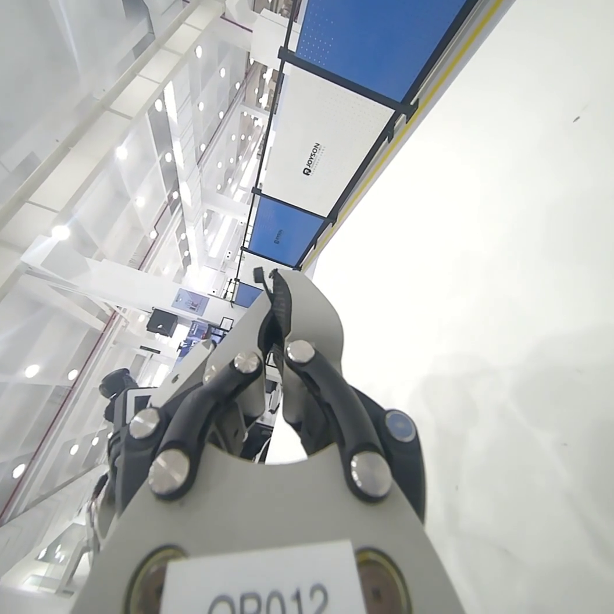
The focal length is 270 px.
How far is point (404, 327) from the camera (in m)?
0.26
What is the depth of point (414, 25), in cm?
158.5
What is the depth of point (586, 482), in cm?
10.8
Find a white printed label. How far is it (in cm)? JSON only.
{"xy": [314, 578], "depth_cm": 4.4}
